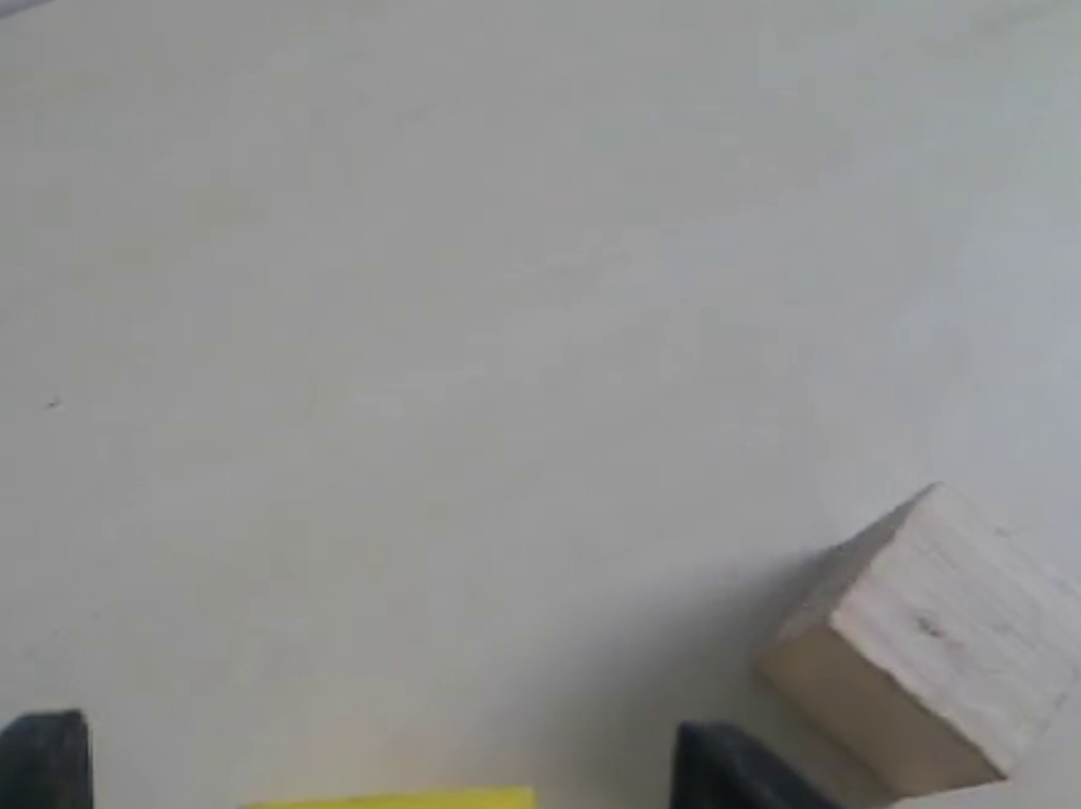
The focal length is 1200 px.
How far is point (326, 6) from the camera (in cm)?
37.4
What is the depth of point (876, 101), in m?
0.38
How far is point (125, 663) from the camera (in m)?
0.30
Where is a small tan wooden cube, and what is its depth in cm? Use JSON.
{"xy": [937, 648], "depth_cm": 26.9}
